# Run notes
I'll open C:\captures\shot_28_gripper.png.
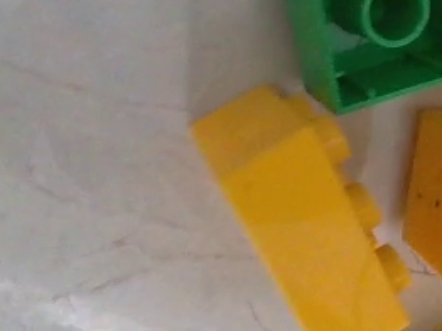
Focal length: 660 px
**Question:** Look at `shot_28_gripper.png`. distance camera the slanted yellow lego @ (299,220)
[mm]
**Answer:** 118 mm

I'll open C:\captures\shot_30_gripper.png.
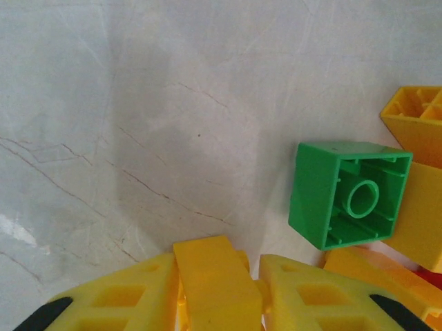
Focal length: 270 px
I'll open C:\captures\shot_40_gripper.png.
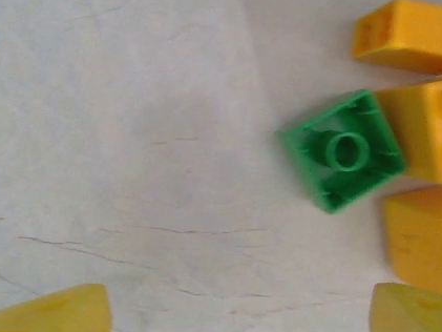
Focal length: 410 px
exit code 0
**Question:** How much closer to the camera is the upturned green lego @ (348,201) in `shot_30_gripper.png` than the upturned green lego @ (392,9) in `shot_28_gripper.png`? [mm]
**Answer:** 41 mm

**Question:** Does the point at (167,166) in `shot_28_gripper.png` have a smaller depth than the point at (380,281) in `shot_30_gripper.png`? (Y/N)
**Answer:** N

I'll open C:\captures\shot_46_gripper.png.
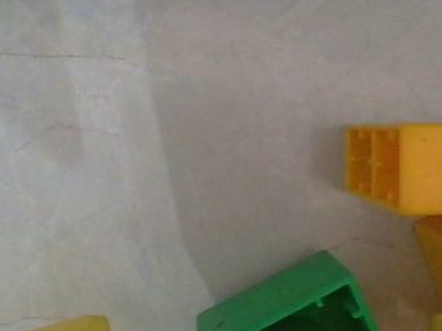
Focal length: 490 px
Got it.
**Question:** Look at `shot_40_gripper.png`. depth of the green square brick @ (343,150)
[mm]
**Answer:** 144 mm

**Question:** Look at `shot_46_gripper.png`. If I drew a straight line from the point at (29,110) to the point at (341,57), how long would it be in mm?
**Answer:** 68 mm

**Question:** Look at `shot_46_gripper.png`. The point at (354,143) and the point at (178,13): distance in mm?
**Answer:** 47 mm

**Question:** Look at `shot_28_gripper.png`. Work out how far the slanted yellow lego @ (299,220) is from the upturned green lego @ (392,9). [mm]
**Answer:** 45 mm

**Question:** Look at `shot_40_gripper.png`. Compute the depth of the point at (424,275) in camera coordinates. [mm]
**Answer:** 137 mm

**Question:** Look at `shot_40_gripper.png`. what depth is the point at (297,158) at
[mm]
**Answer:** 142 mm

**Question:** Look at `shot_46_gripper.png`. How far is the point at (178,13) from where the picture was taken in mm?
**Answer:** 105 mm

